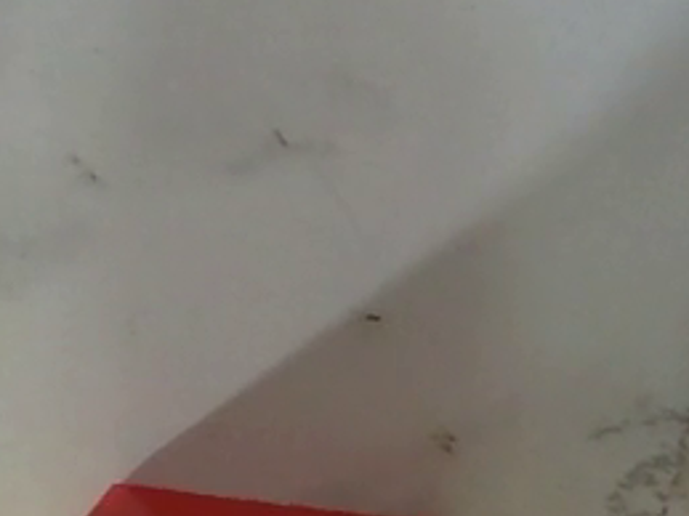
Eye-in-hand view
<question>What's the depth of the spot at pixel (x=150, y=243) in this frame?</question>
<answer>About 9 cm from the camera.</answer>
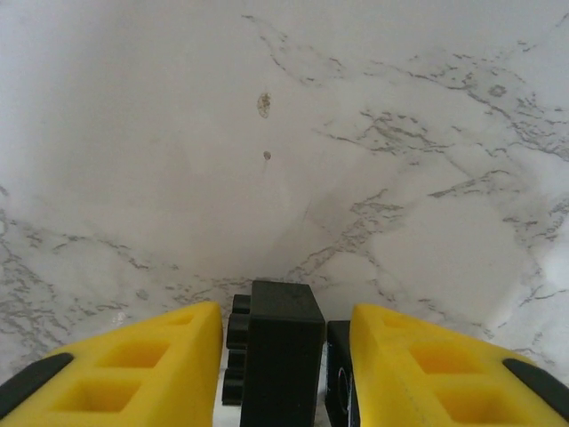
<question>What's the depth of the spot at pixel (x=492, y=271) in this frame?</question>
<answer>About 12 cm from the camera.</answer>
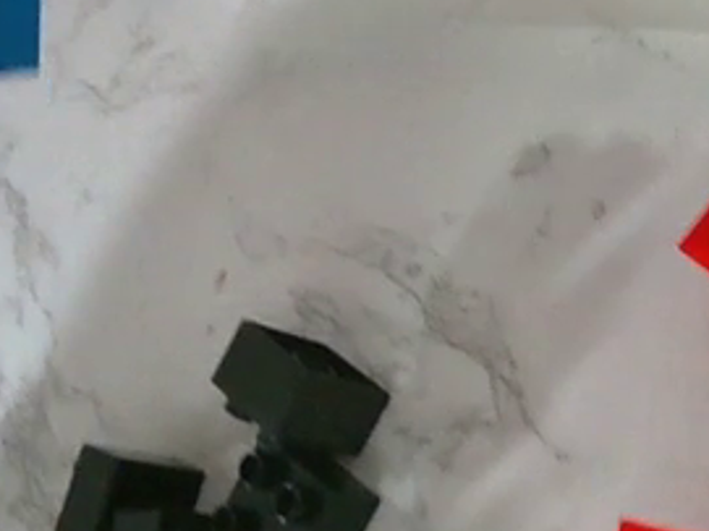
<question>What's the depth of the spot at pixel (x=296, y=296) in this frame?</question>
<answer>About 31 cm from the camera.</answer>
